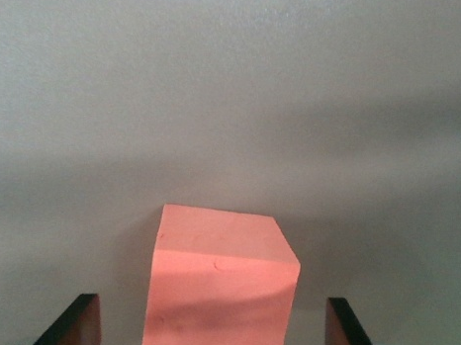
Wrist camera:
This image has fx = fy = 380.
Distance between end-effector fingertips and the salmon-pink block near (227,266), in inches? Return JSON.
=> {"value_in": 1}
